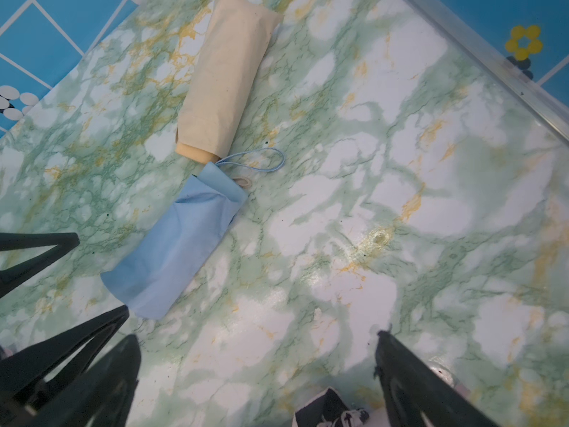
The approach-axis offset between the TCP and the beige sleeve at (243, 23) is 321 mm.
To center on the beige sleeve, the arm must translate left.
To be aimed dead at the beige sleeve, I should move in my camera view up.
